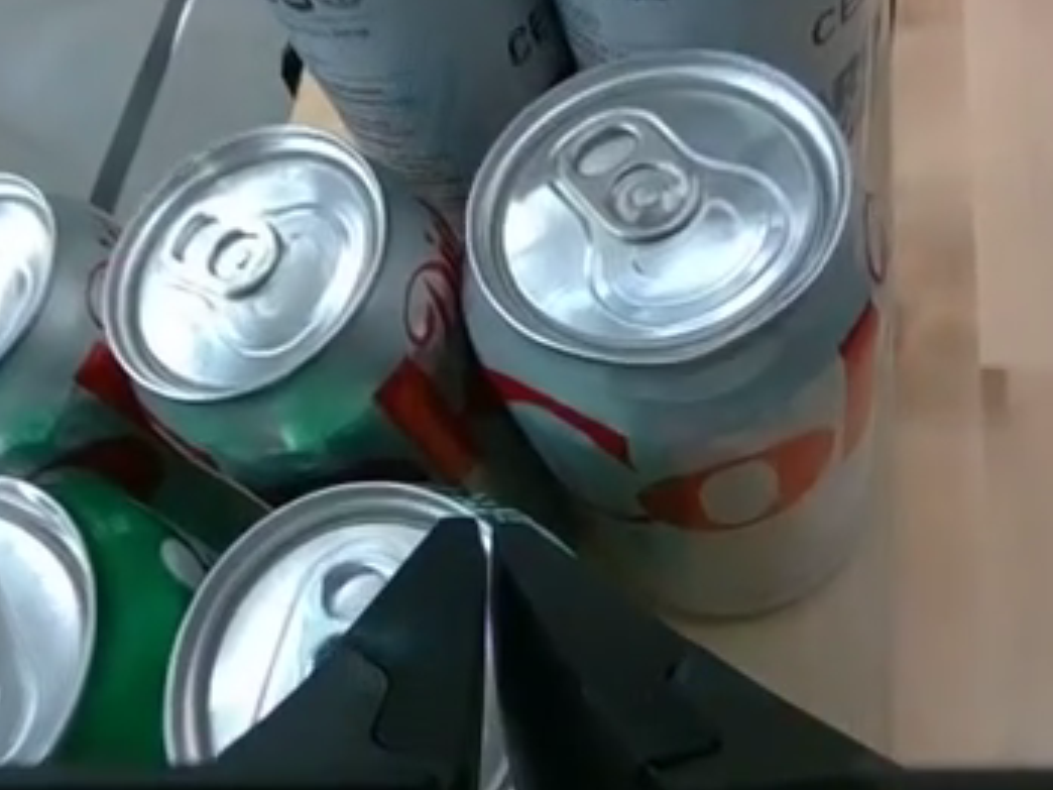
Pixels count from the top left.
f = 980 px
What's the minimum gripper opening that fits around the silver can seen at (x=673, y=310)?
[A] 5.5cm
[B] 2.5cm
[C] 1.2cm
A
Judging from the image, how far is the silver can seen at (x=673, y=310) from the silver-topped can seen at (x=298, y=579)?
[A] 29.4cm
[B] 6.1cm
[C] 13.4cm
B
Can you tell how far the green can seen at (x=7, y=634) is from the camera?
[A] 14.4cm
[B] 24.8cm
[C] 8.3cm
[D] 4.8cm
A
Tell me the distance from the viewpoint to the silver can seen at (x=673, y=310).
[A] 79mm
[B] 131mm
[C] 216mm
B
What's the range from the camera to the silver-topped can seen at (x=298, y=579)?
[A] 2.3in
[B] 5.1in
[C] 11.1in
B
